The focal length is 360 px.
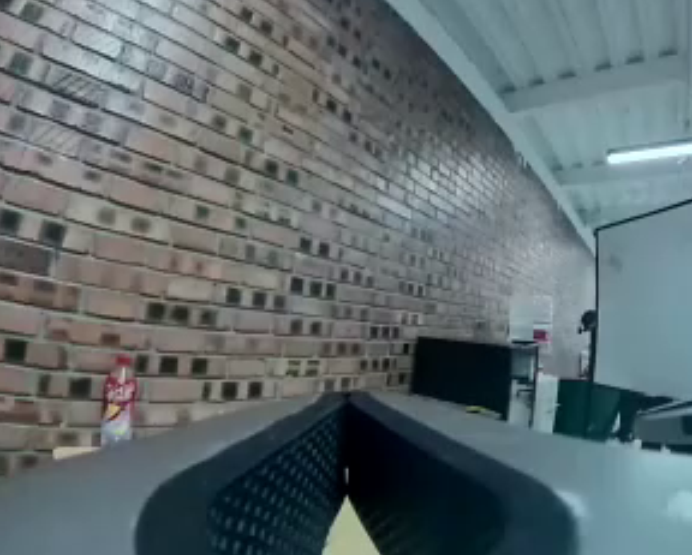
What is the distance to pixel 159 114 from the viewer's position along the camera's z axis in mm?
669

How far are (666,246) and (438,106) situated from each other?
1132 millimetres

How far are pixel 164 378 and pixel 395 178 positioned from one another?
0.930 m

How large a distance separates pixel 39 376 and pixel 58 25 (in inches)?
26.34

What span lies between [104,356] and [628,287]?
5.858ft

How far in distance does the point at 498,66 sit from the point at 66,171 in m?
2.455

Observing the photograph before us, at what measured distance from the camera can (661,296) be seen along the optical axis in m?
1.190

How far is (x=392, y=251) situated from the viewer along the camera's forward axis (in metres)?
1.215

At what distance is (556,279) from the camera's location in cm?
269.1

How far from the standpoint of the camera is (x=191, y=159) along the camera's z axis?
0.729 metres

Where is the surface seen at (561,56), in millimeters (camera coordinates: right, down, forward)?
(1453, -1439, 1927)

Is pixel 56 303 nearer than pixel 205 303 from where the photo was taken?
Yes

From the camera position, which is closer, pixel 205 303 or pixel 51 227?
pixel 51 227

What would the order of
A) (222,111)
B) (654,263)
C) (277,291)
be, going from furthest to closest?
1. (654,263)
2. (277,291)
3. (222,111)

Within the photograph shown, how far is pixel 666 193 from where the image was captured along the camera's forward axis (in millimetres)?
2768

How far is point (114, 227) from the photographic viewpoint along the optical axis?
0.632 meters

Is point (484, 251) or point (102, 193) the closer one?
point (102, 193)

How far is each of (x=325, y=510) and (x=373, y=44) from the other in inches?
53.85

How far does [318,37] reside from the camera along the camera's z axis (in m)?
0.954

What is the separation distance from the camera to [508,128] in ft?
6.519

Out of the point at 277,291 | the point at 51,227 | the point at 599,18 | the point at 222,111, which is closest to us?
the point at 51,227

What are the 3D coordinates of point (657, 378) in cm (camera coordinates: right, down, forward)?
(121.6, 44.0, 117.5)

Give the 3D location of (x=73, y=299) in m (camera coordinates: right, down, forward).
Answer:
(-0.501, 0.054, 0.587)
